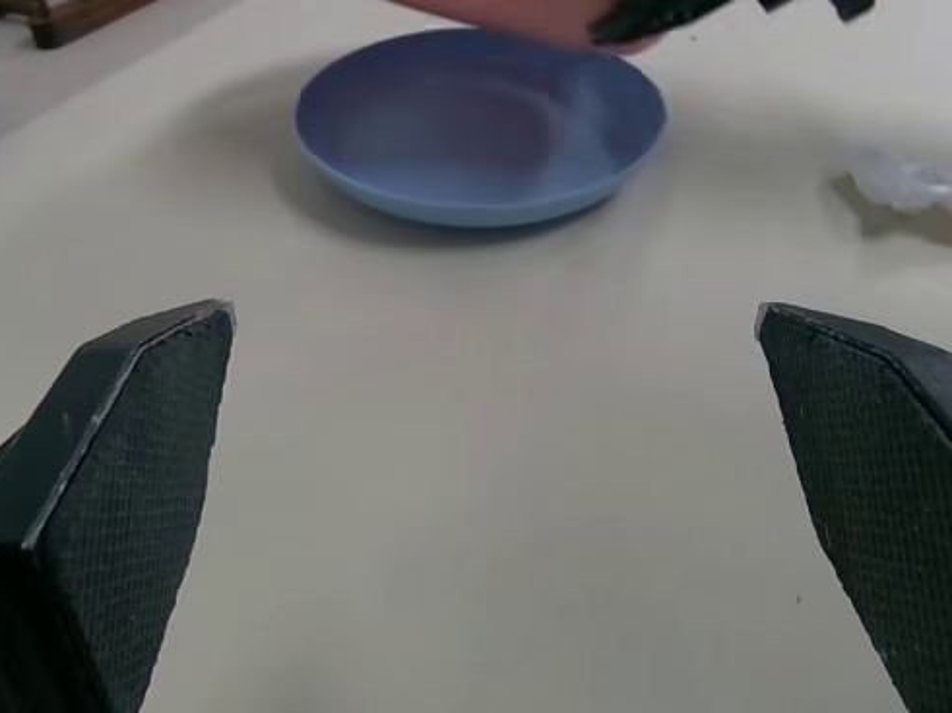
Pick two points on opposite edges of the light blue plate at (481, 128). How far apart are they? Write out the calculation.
Real size ≈ 17.2 cm
Edge pixels: (297, 120), (659, 137)
Size in pixels = sqrt((659 - 297)^2 + (137 - 120)^2) = 362 px
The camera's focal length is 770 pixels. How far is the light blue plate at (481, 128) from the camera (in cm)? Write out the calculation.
Depth = focal length * real size / size in pixels = 770 * 17.2 / 362 = 36.6 cm
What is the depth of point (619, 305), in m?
0.295
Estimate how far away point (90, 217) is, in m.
0.358
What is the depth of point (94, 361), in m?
0.075
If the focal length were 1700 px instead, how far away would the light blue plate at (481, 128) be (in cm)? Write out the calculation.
Depth = focal length * real size / size in pixels = 1700 * 17.2 / 362 = 80.8 cm
